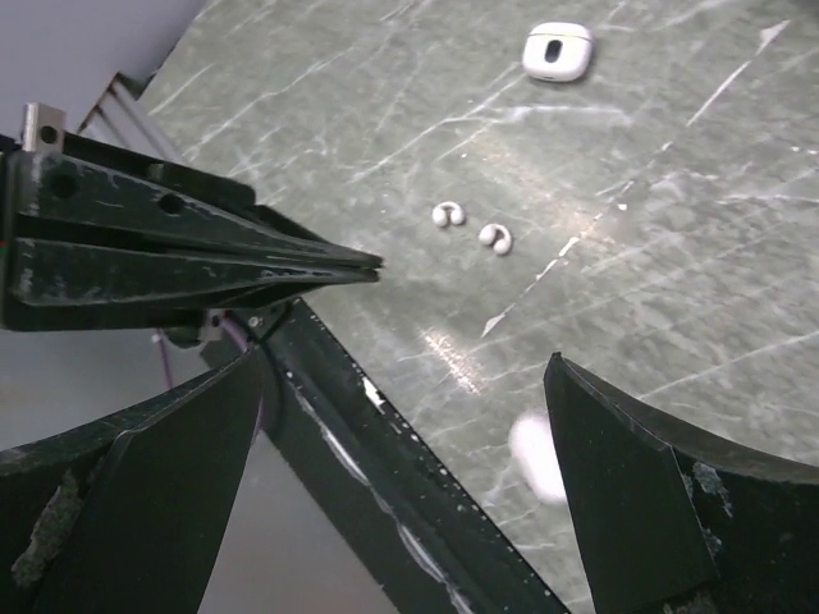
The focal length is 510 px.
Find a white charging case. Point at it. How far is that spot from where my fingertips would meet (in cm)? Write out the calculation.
Where the fingertips would meet: pixel (400, 366), depth ≈ 14.9 cm
White charging case: pixel (558, 47), depth ≈ 40.3 cm
Forward = object depth - fingertip depth = 40.3 - 14.9 = 25.4 cm
Right of the fingertips ≈ 11.8 cm
Down from the fingertips ≈ -22.5 cm
Total distance = sqrt(forward^2 + right^2 + down^2) = sqrt(25.4^2 + 11.8^2 + (-22.5)^2) = 35.9 cm
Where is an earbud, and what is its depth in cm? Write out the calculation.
Location: (495, 236)
Edge pixels: (484, 228), (511, 249)
Apparent span = sqrt((511 - 484)^2 + (249 - 228)^2) = 34 px
True span ≈ 2.9 cm
Depth = focal length * true span / apparent span = 510 * 2.9 / 34 = 43.5 cm
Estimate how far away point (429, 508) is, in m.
0.431
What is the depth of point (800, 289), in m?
0.350
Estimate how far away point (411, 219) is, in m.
0.463
